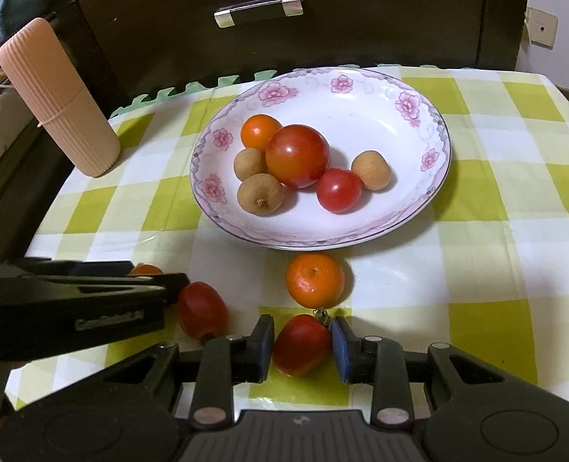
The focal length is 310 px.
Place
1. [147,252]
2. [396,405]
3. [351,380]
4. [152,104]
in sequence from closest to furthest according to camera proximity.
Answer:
[396,405]
[351,380]
[147,252]
[152,104]

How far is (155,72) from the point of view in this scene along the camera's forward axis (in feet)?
1.140

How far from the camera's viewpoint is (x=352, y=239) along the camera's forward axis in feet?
0.518

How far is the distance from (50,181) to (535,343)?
514mm

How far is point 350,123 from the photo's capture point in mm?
244

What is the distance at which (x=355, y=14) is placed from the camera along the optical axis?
25.4 centimetres

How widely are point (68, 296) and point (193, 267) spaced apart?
12.6 cm

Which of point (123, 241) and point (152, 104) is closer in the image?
point (123, 241)

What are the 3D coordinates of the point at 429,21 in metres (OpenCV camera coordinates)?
(0.142, -0.216, 0.238)

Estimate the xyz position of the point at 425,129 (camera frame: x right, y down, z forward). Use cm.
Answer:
(10.1, -7.5, 20.1)

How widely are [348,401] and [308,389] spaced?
0.023m

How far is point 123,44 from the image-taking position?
30.9 cm

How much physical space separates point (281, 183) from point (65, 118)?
0.222m

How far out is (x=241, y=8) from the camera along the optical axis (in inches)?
9.96

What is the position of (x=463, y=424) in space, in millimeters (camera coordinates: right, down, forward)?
(35, 38, 46)

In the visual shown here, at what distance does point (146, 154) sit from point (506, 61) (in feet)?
1.324

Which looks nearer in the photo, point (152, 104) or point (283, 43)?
point (283, 43)

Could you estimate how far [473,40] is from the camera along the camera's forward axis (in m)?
0.237

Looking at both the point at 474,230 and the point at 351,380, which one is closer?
the point at 351,380

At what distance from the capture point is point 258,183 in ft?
0.636

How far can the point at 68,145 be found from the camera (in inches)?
9.96

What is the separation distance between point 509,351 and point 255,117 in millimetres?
235

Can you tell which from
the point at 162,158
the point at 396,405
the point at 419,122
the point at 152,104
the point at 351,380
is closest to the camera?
the point at 396,405
